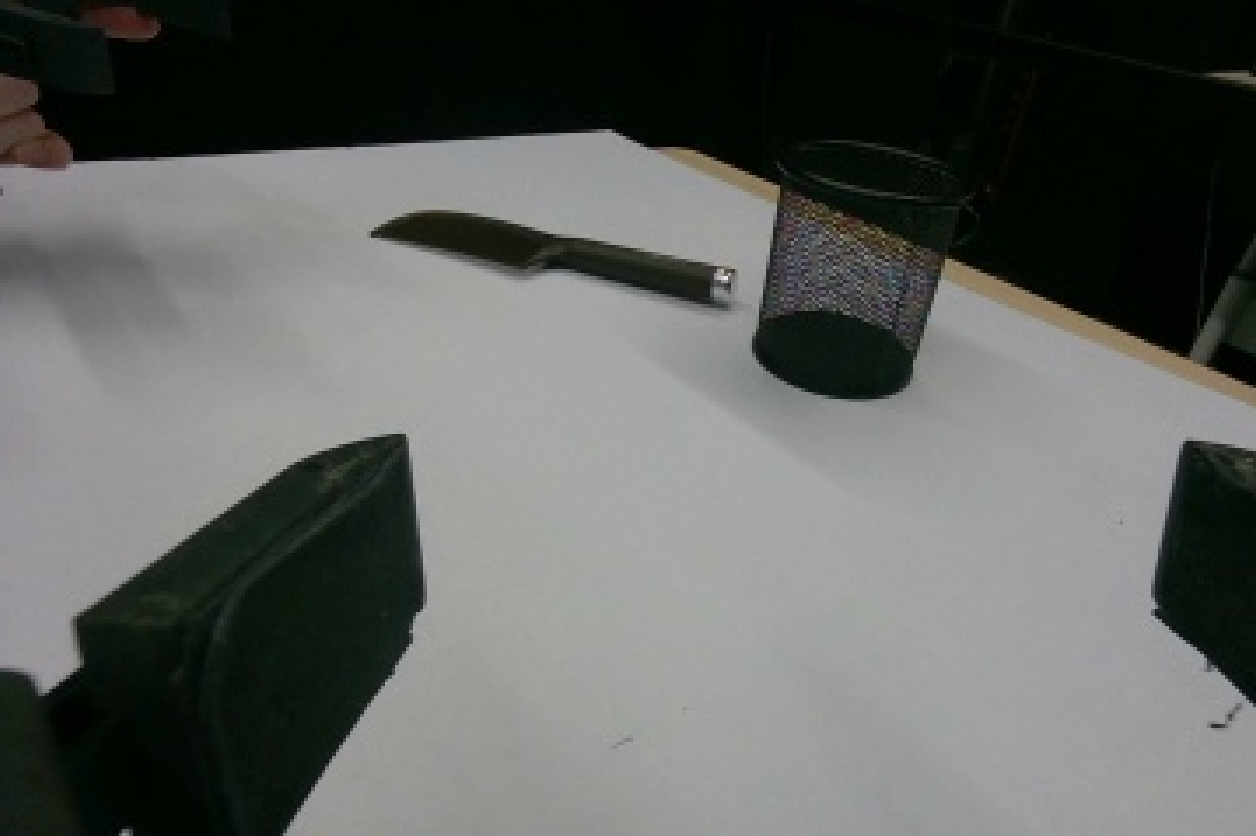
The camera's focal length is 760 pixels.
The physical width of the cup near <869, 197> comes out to eight centimetres.
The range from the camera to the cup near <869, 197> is thirty-one centimetres.
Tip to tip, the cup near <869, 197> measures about twelve centimetres.
